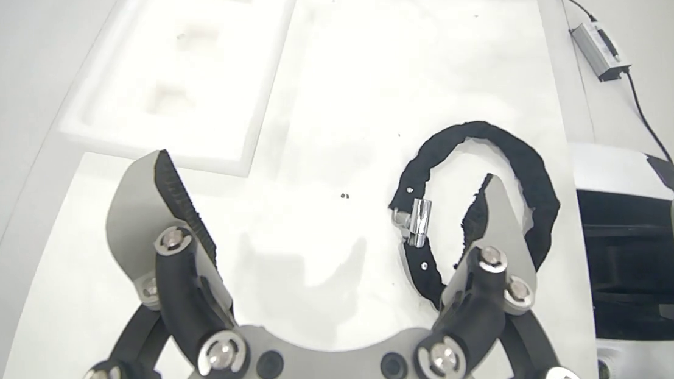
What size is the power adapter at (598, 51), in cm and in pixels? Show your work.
Real size ≈ 29.7 cm
Edges: (579, 25), (619, 78)
Apparent size = √((619 − 579)² + (78 − 25)²) = 66 px
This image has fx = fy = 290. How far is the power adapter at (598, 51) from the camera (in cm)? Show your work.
Distance from the camera = focal length × real size ÷ apparent size = 290 × 29.7 ÷ 66 = 130.5 cm
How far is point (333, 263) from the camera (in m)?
0.30
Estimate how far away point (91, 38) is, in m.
1.09
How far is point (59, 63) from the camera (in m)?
1.04
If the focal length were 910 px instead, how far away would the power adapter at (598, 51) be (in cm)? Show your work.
Distance from the camera = focal length × real size ÷ apparent size = 910 × 29.7 ÷ 66 = 409.5 cm
